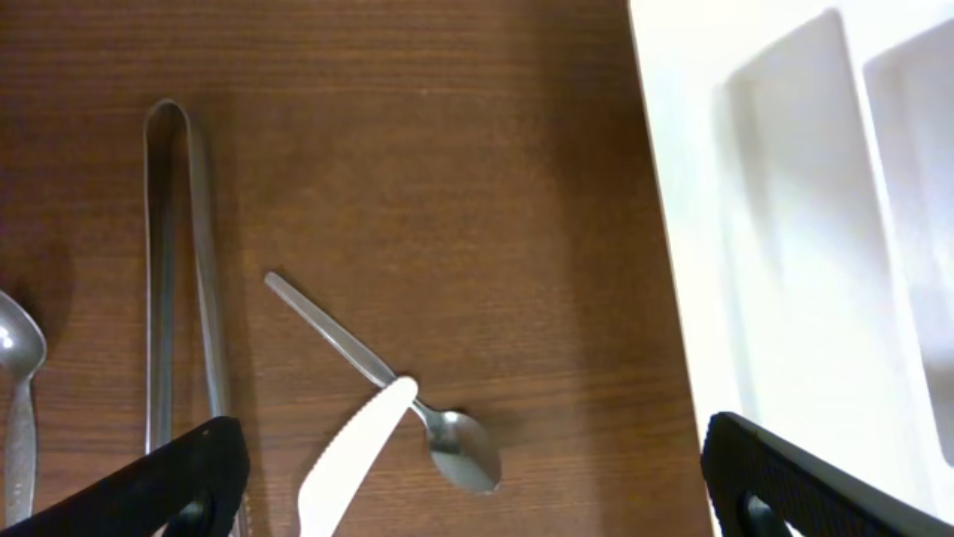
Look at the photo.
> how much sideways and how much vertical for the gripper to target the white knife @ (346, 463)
Slide 2.3 inches to the left and 4.0 inches down.
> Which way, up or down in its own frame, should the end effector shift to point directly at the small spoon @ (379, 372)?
In the gripper's own frame, pointing straight at the small spoon @ (379, 372) requires the gripper to move down.
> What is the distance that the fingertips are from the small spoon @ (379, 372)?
Approximately 5.4 inches.
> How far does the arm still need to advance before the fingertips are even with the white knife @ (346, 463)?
Something like 3.4 inches.
